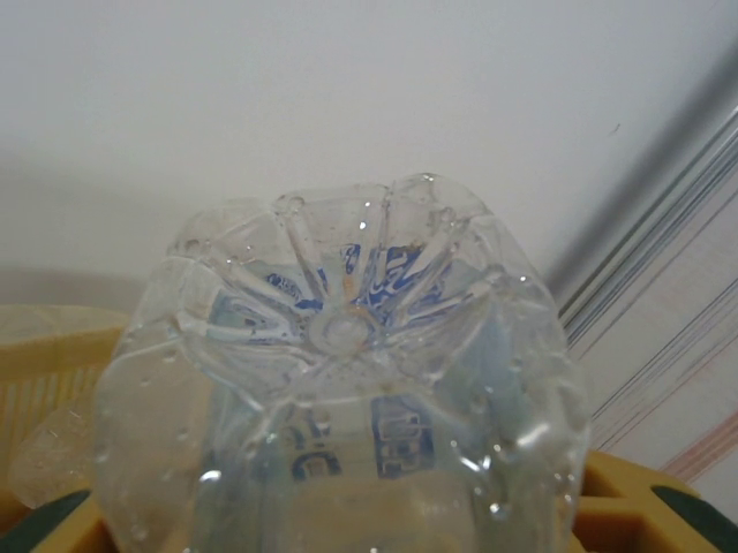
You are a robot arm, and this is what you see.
distance camera to point <416, 141>	0.484 meters
point <678, 271> distance to camera	0.624 meters
point <409, 143> range from camera	0.483 meters
point <574, 304> distance from viewpoint	0.724 meters
point <667, 217> depth value	0.641 meters
point <509, 54> depth (from camera)	0.461 meters
